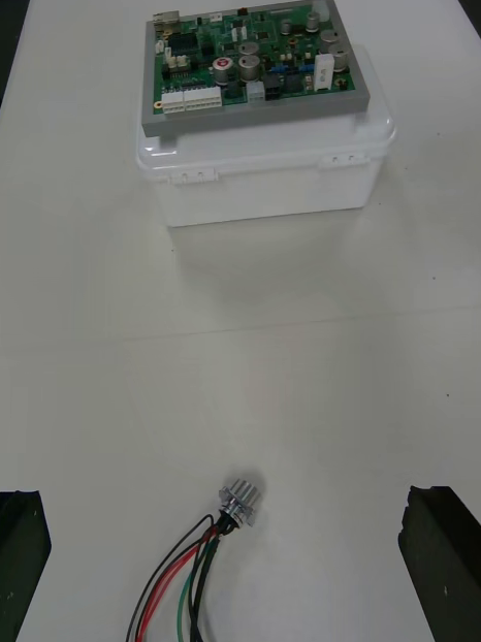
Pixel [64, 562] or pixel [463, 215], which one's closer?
It's pixel [64, 562].
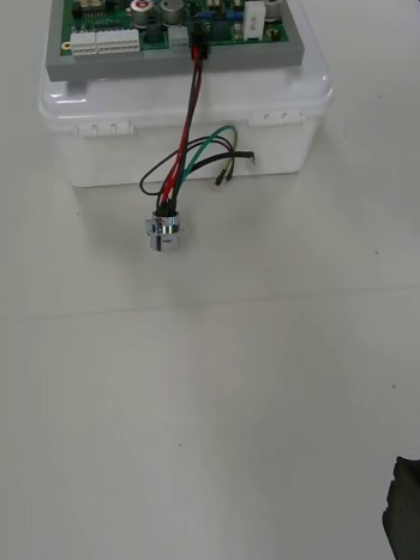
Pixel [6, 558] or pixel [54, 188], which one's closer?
It's pixel [6, 558].
